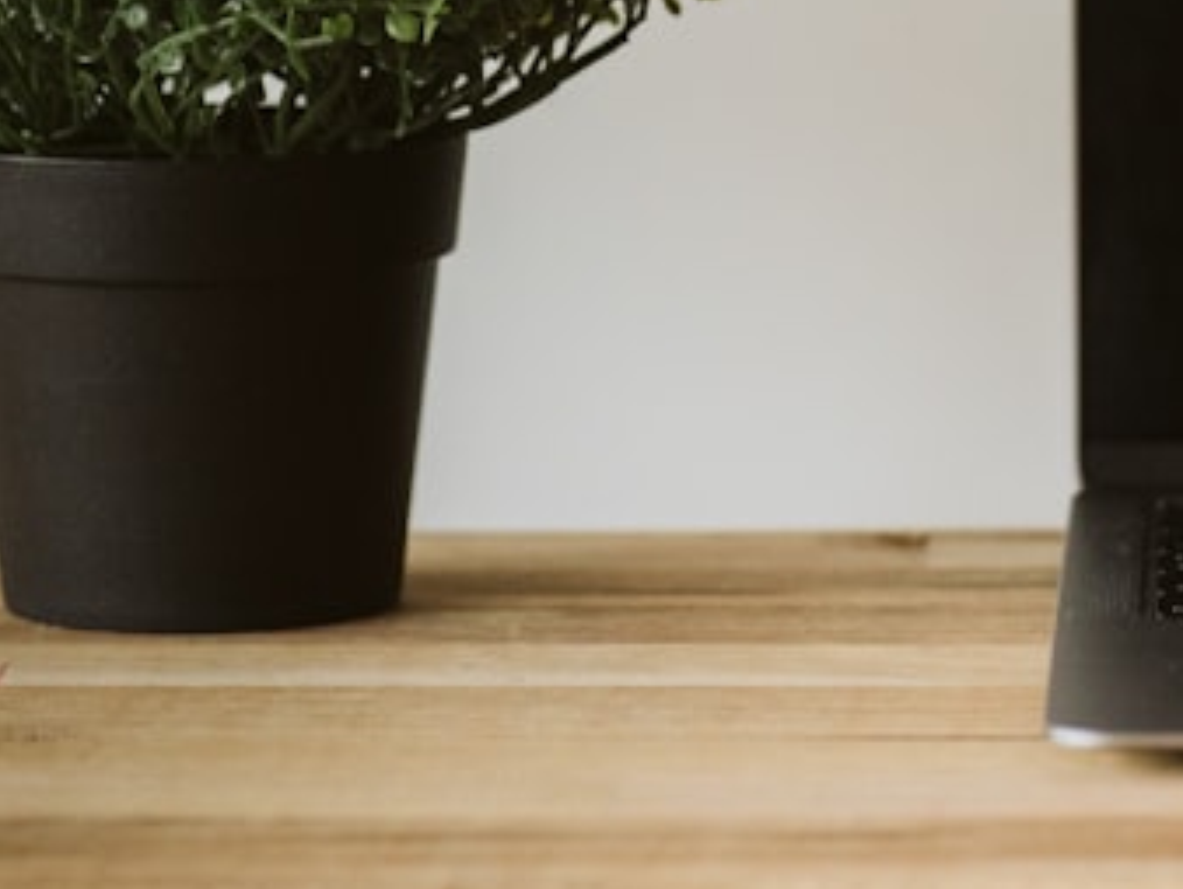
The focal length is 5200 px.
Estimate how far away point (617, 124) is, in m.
0.97
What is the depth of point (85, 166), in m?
0.84
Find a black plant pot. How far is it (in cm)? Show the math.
Pixel: (194, 379)
Edge pixels: (166, 631), (222, 162)
Span in the image = sqrt((222 - 166)^2 + (631 - 162)^2) = 472 px
Physical span ≈ 7.8 cm
Depth = focal length * physical span / span in the image = 5200 * 7.8 / 472 = 85.9 cm
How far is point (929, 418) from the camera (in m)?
0.97
